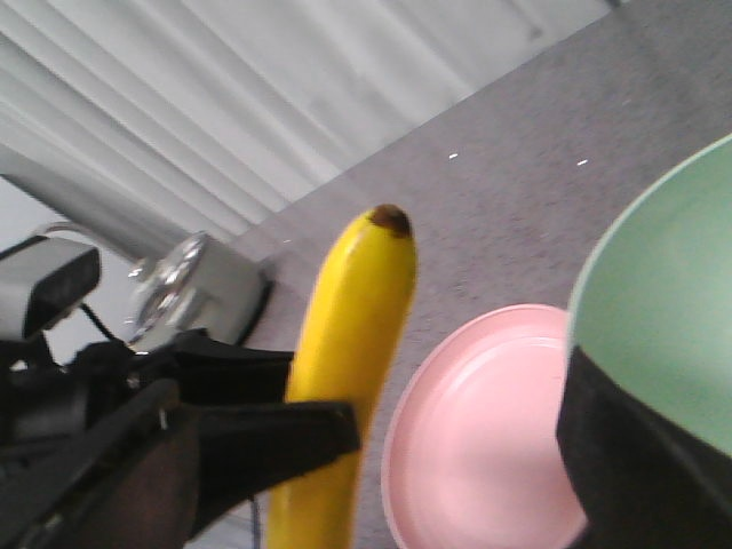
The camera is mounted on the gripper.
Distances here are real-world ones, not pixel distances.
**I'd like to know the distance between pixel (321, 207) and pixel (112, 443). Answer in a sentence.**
distance from pixel (321, 207) to pixel (112, 443) is roughly 38.7 inches

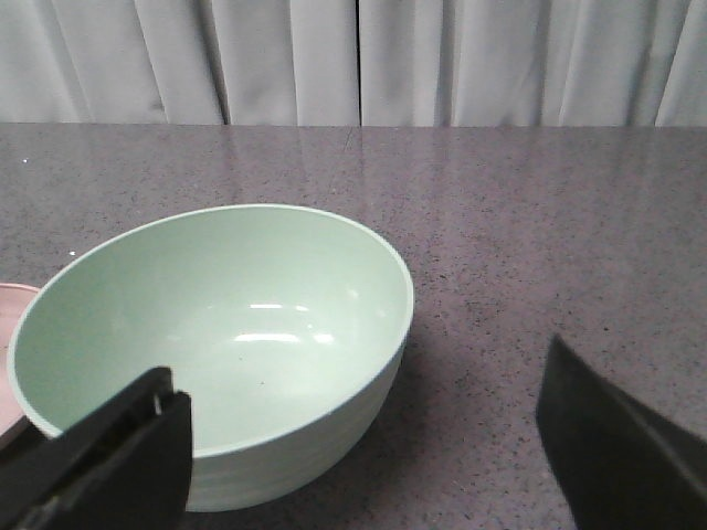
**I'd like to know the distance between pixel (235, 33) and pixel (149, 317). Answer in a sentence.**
distance from pixel (235, 33) to pixel (149, 317) is roughly 19.7 inches

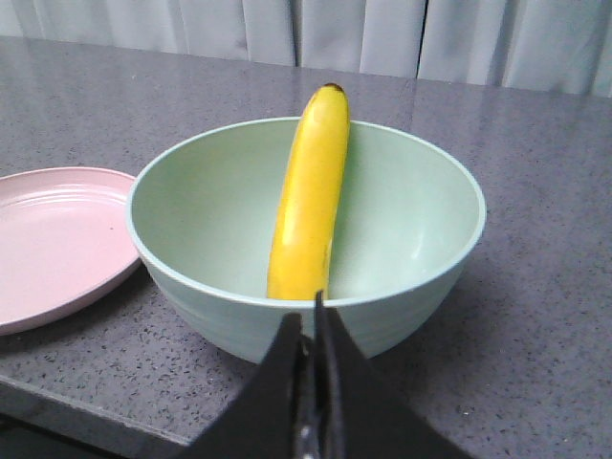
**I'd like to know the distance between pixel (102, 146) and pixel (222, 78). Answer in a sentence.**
distance from pixel (102, 146) to pixel (222, 78) is roughly 10.3 inches

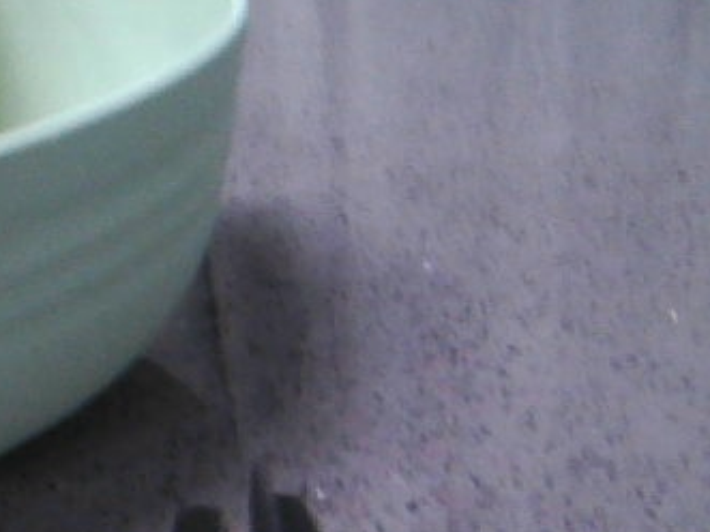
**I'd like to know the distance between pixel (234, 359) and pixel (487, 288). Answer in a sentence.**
distance from pixel (234, 359) to pixel (487, 288) is roughly 3.1 inches

